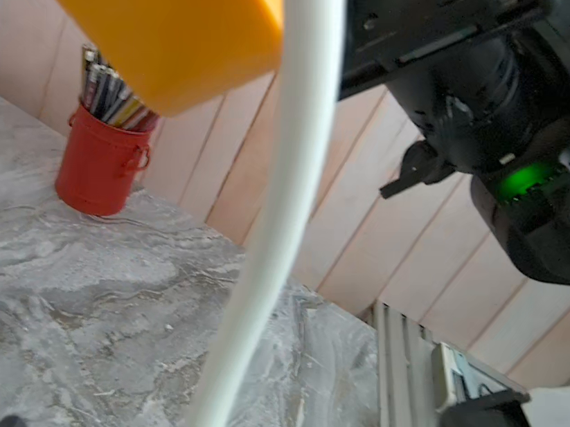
From where the picture was taken, the red bucket at 104,158 is about 525 mm away.
The true width of the red bucket at 104,158 is 82 mm.
